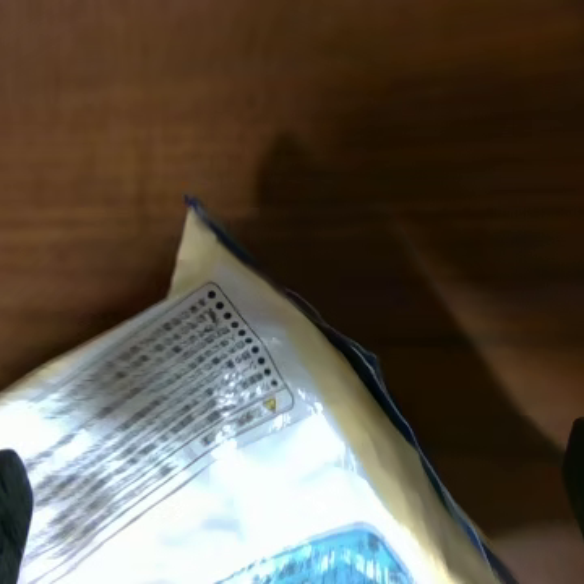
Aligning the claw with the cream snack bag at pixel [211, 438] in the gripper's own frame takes 18 millimetres left and 23 millimetres down.
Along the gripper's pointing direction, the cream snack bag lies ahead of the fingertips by 38 millimetres.
